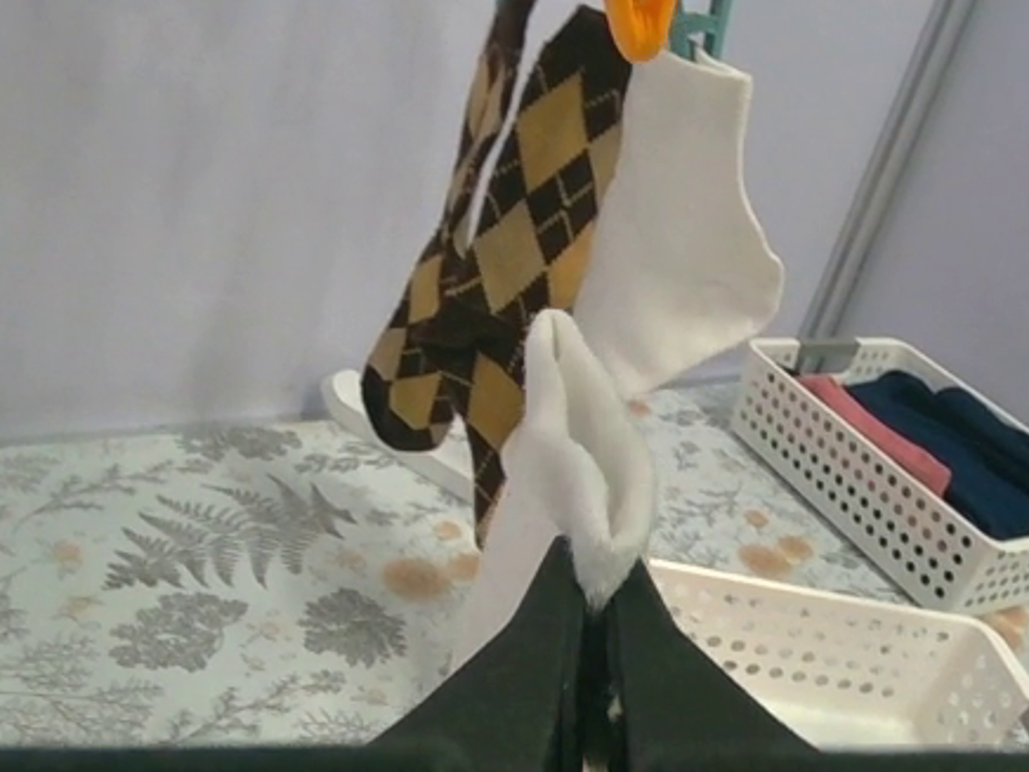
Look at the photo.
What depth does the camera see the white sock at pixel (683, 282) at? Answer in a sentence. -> The range from the camera to the white sock at pixel (683, 282) is 0.396 m.
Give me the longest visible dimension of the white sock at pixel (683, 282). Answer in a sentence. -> Measured along its longest side, the white sock at pixel (683, 282) is about 0.128 m.
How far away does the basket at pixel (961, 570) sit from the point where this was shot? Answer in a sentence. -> The basket at pixel (961, 570) is at a depth of 0.713 m.
